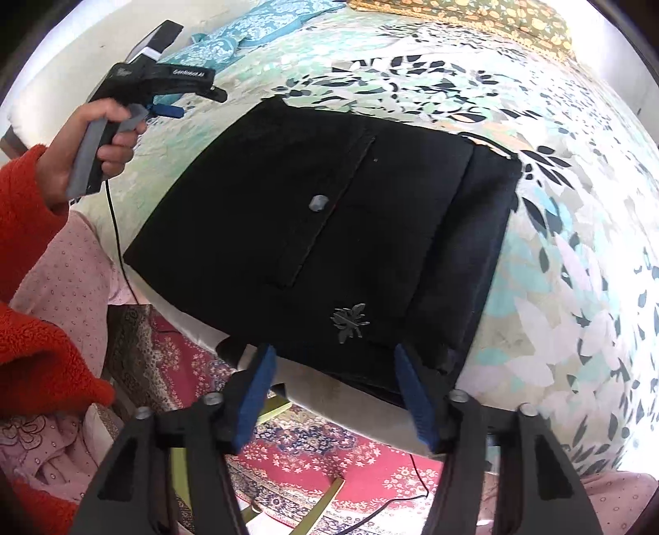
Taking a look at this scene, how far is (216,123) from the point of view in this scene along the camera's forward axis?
34.9cm

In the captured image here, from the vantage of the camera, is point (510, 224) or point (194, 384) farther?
point (194, 384)

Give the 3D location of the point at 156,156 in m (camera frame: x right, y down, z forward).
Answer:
(-0.342, -0.245, 0.360)

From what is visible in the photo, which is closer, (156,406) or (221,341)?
(221,341)

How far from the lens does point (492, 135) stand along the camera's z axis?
229mm

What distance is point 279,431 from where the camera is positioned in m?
0.56

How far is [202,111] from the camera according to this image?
40.6cm

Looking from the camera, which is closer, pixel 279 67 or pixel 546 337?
pixel 546 337

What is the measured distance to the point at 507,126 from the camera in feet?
0.76

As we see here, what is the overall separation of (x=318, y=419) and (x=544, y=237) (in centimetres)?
58.5

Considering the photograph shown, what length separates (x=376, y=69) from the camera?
1.136ft

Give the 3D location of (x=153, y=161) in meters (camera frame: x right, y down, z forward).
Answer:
(-0.344, -0.233, 0.356)

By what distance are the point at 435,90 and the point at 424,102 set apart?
0.184 feet

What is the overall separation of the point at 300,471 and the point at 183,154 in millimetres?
732

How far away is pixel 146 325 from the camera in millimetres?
747

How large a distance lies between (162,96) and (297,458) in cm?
108.5

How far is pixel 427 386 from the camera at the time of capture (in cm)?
7.8
